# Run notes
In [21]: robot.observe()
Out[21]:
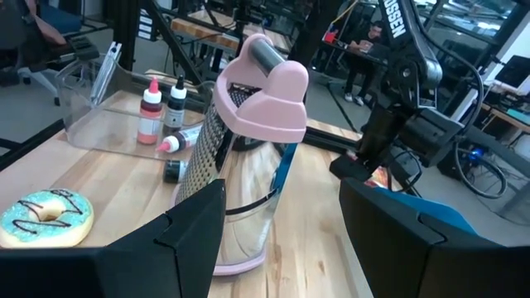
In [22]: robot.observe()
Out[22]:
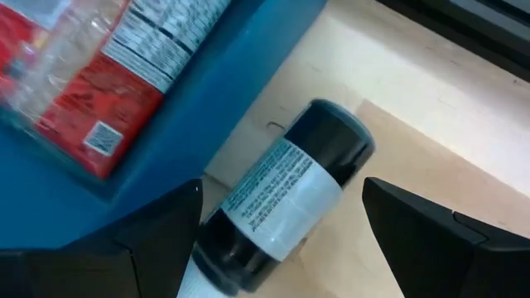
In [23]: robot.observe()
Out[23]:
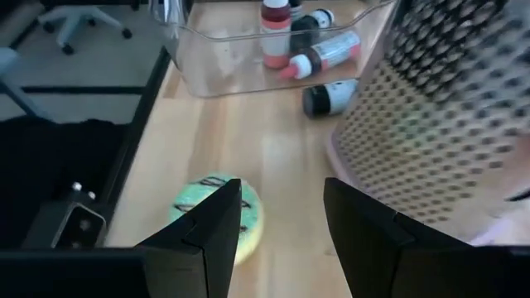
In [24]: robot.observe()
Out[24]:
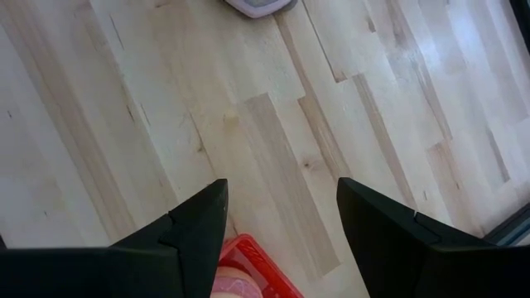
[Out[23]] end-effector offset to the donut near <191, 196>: 2.9 inches left, 2.6 inches down, 4.1 inches forward
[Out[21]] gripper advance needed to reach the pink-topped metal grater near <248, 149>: 5.5 inches
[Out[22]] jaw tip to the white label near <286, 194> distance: 0.5 inches
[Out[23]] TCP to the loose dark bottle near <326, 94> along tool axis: 7.8 inches
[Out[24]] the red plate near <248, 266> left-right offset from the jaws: 1.1 inches left
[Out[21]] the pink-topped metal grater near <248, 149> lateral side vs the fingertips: Left
